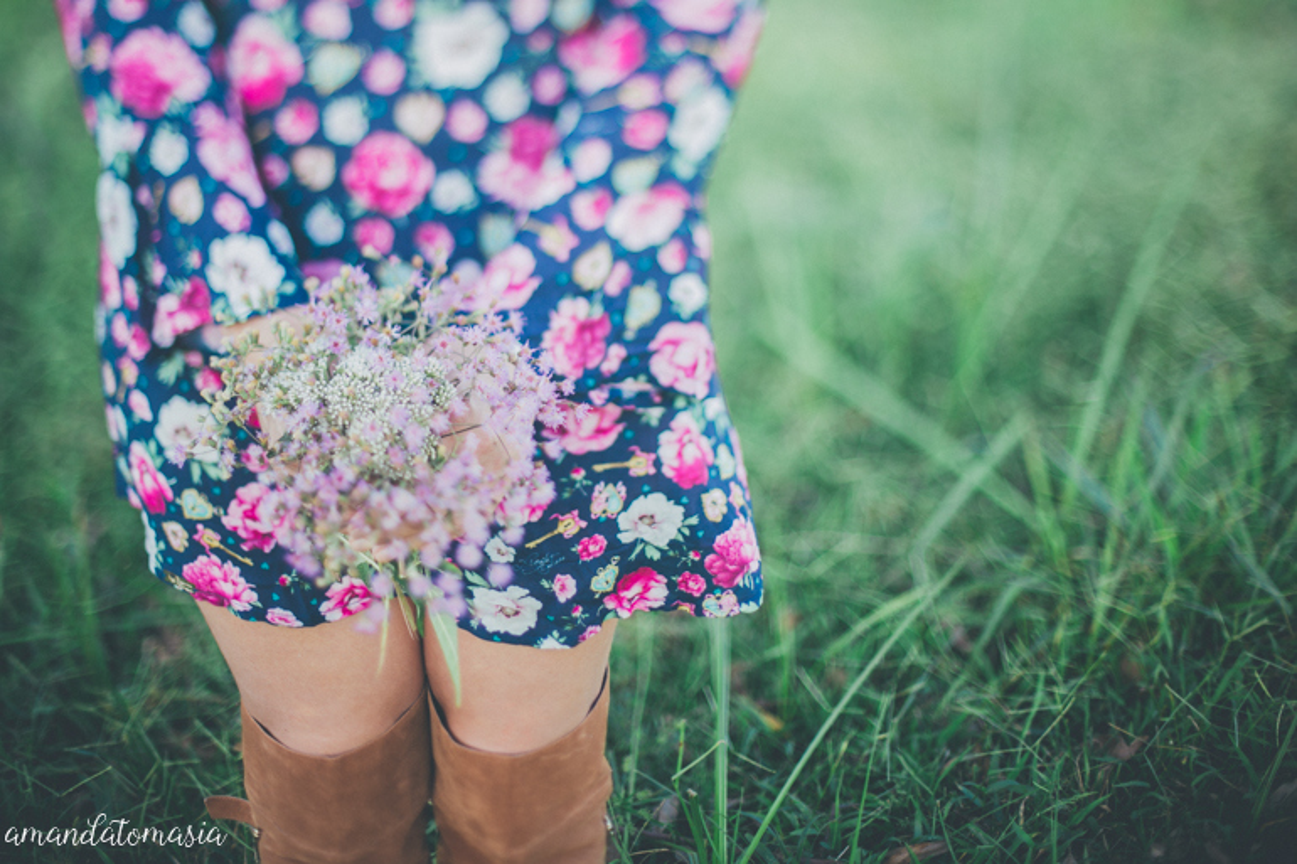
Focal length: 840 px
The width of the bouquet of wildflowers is 200 mm.
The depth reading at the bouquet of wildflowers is 475 mm.
